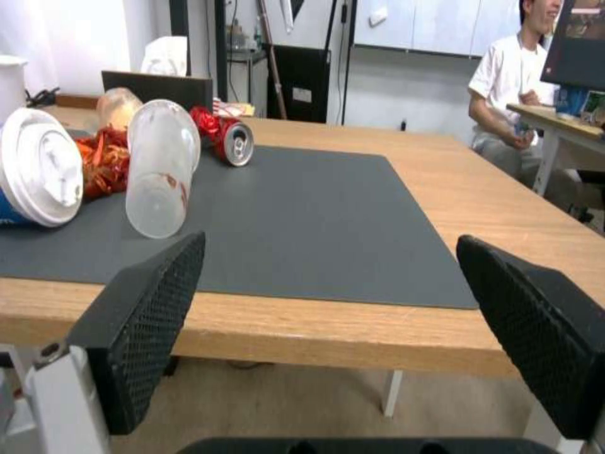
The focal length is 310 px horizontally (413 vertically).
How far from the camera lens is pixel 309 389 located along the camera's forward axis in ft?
3.661

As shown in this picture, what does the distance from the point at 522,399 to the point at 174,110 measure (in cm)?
140.5

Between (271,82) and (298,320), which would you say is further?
(271,82)

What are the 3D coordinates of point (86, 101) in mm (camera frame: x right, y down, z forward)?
(-547, -240, 762)

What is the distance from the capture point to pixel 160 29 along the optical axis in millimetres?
879

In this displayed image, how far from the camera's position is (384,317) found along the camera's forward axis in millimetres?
244

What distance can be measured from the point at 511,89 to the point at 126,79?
1.835m

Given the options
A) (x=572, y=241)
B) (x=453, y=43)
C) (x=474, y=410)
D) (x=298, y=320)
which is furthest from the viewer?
(x=453, y=43)

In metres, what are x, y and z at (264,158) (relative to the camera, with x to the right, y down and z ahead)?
(-0.071, -0.096, 0.558)

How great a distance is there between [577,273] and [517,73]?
1.708m

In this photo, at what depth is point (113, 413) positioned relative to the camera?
6.9cm

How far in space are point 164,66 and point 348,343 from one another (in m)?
0.709

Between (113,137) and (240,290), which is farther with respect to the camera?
(113,137)

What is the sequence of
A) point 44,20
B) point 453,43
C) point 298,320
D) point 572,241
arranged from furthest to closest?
point 453,43
point 44,20
point 572,241
point 298,320

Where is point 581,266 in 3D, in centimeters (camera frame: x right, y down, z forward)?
(28.9, 2.9, 31.4)

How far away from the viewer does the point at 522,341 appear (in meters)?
0.088

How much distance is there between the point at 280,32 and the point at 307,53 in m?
0.253

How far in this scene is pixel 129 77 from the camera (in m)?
0.674

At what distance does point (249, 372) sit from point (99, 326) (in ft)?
3.826

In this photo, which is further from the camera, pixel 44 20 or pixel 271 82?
pixel 271 82

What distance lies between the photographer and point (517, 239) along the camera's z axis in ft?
1.170

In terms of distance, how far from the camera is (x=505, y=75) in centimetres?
163.8

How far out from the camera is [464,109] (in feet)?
9.430
